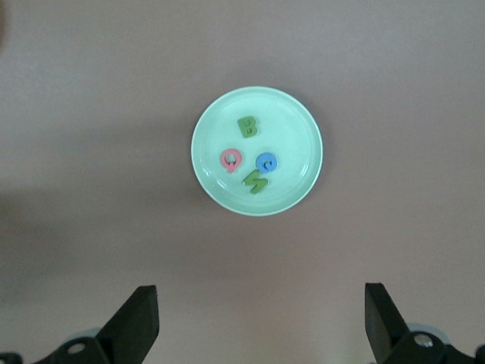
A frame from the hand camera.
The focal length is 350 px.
L/R offset from the gripper to the mint green plate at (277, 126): Right: 0.004 m.
remaining end effector advance to the mint green plate: 0.391 m.
wrist-cam vertical offset from the tool axis to the mint green plate: Up: 0.070 m.
